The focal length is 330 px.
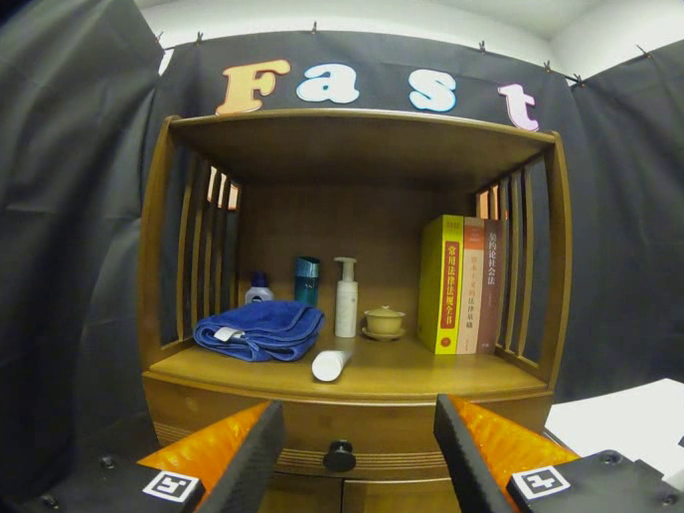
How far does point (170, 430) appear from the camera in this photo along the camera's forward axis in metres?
0.344

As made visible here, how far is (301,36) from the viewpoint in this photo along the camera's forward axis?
1.514 meters

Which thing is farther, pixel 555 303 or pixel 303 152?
pixel 303 152

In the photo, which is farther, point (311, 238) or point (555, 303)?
point (311, 238)

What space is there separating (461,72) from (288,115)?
64.96 inches

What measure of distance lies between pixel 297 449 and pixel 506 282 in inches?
19.19

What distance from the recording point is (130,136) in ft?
3.893

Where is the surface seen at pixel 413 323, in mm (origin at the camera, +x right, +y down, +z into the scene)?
(168, 182, 746)

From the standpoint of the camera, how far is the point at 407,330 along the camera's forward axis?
73.9 centimetres

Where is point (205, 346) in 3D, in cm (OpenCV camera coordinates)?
(-23.5, 17.1, 50.1)

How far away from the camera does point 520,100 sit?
4.895ft

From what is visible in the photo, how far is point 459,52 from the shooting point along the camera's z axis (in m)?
1.523

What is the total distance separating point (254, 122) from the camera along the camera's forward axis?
44.6 cm

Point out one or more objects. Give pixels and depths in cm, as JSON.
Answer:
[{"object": "folded blue towel", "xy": [261, 329], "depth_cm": 49.4}, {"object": "teal can", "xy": [307, 279], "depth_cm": 71.7}, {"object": "white tube", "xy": [329, 365], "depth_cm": 40.9}, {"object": "countertop", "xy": [403, 375], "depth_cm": 43.7}, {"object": "small bottle", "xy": [259, 288], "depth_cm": 72.4}, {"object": "white pump bottle", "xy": [346, 296], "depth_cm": 71.9}]

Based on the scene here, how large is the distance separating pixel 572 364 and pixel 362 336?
47.12 inches

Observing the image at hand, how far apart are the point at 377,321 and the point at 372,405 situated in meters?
0.332

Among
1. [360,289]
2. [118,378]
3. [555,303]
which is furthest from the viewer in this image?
[118,378]

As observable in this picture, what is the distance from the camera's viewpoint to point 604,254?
123.7 centimetres
